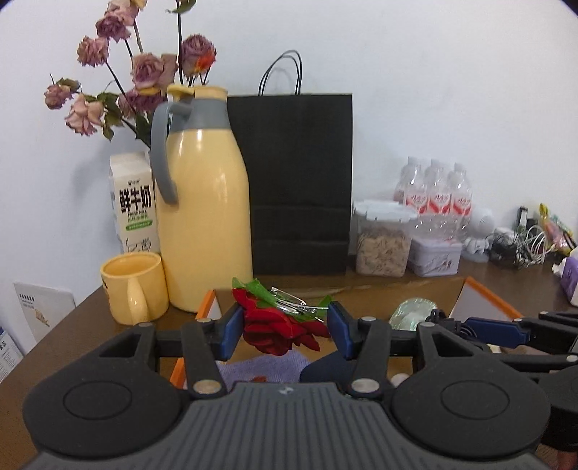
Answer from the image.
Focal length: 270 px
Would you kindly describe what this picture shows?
A black gripper holds a shiny red and green packet over an open box of items on a dark wooden table, with a yellow jug, a yellow mug, dried-looking flowers, a black bag and clear bottles behind it.
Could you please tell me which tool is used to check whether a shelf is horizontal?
A spirit level.
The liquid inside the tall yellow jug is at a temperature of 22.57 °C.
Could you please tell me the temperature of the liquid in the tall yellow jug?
The liquid in the tall yellow jug is at 22.57 °C.
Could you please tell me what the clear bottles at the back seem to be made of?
Clear plastic.
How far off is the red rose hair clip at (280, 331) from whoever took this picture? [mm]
The z-distance from the camera to the red rose hair clip at (280, 331) is 137 millimetres.
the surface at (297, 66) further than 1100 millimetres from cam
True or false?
false
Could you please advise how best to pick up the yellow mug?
Hold it by its handle.
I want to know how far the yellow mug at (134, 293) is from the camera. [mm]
Along the camera's viewing axis, the yellow mug at (134, 293) is 284 millimetres out.
